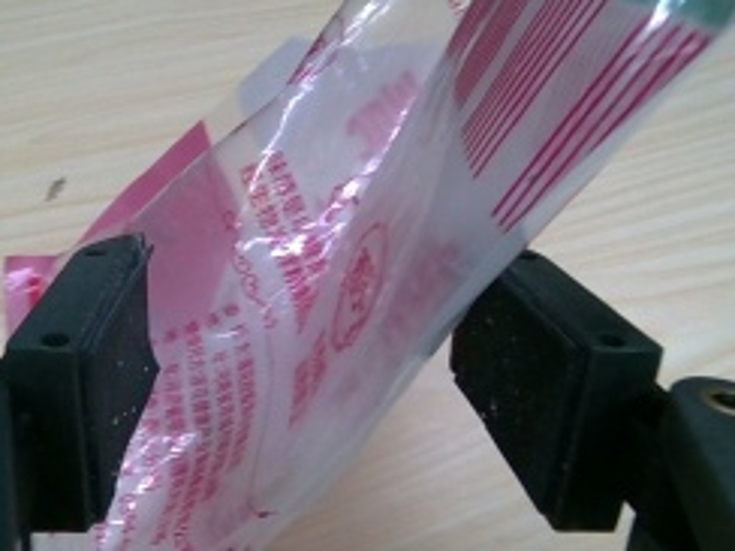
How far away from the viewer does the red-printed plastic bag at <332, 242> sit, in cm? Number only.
9.9

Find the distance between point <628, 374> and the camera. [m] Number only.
0.080

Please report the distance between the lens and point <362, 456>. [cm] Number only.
19.4

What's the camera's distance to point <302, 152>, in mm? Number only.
106

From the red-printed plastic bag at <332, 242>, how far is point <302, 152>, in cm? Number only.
1.7

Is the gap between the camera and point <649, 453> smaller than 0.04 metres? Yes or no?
No.

